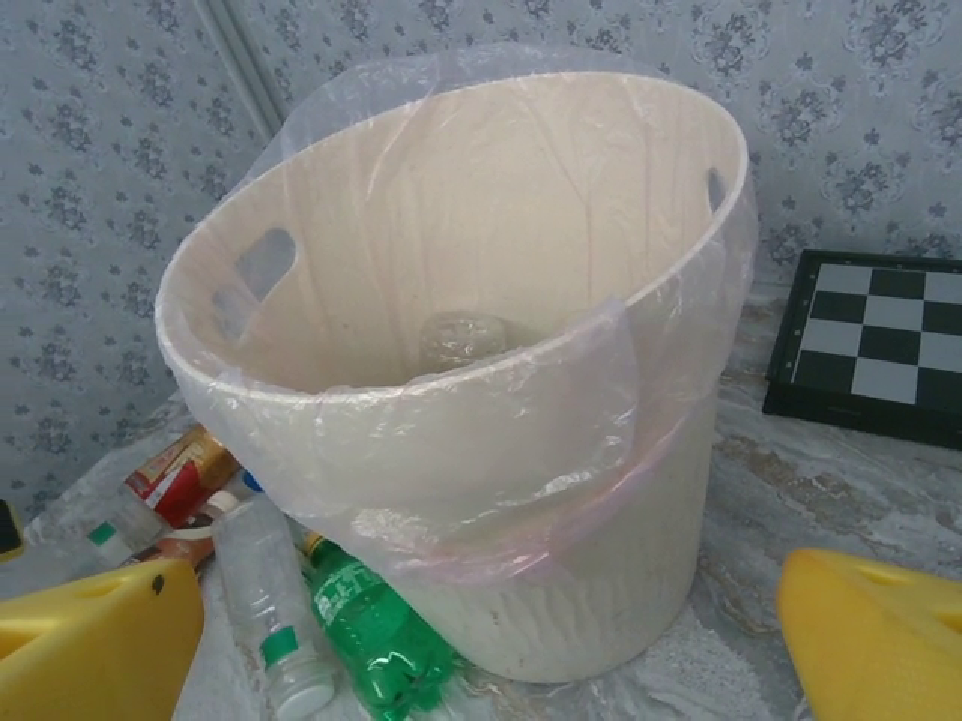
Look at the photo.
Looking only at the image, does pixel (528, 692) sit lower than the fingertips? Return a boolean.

True

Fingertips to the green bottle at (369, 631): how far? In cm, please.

32.5 cm

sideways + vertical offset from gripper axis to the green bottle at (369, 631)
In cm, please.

7.4 cm to the left / 24.7 cm down

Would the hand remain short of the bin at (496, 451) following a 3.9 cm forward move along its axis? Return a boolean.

True

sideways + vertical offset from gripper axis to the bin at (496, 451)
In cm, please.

0.3 cm to the right / 2.9 cm down

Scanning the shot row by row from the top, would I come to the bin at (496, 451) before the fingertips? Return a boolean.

True

